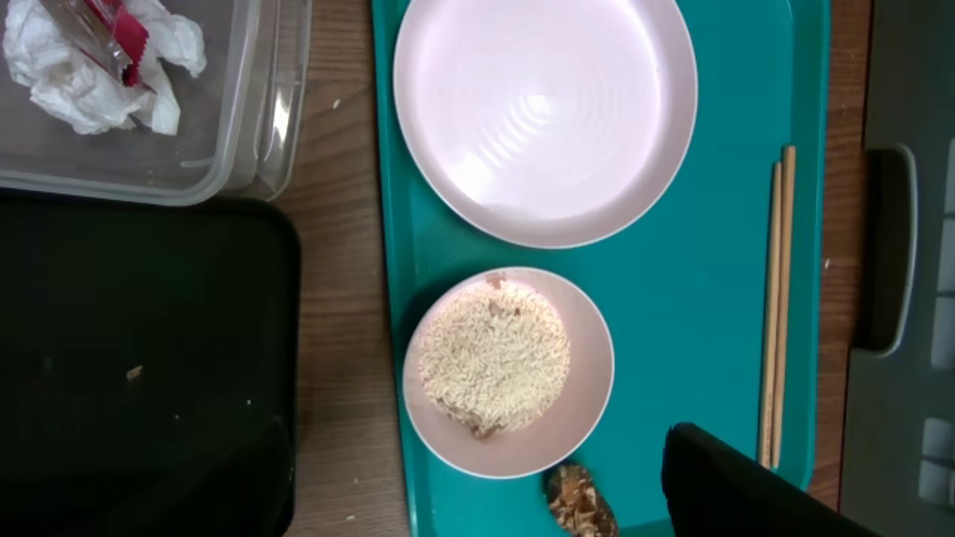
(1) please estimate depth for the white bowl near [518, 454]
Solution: 28.8 cm
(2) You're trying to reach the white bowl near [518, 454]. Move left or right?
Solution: Right
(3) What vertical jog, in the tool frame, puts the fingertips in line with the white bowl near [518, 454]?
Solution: Down: 15.3 cm
